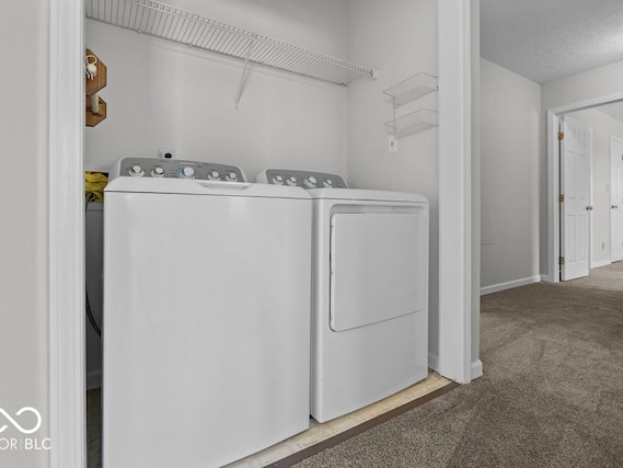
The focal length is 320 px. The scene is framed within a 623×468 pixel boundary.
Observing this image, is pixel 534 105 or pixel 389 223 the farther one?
pixel 534 105

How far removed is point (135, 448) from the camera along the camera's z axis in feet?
2.90

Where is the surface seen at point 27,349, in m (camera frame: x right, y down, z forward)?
(-0.70, 0.28, 0.77)

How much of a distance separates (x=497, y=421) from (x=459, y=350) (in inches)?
13.3

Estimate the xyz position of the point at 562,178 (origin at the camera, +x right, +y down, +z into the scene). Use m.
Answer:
(3.11, -0.69, 4.13)

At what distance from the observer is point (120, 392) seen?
2.81 ft

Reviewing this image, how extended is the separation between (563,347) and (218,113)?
247 centimetres

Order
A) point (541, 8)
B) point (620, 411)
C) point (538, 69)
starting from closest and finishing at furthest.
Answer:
point (620, 411), point (541, 8), point (538, 69)

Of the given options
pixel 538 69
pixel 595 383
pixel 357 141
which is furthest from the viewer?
pixel 538 69

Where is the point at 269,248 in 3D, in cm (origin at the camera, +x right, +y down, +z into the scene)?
(-14, 5, 109)

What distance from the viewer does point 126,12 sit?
1.50m

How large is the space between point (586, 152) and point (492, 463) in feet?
16.8

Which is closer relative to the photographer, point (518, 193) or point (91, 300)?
point (91, 300)

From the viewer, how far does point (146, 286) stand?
0.88 meters

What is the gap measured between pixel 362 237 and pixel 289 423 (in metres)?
0.74

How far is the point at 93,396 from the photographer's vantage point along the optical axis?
1.44 m

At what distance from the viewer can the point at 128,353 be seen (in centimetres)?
86

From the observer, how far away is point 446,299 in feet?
5.30

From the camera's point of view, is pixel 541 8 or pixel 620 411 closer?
pixel 620 411

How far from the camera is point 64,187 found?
78 cm

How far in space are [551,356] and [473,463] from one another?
1177 mm

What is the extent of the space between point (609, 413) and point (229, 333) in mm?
1525

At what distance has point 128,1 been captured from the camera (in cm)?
140
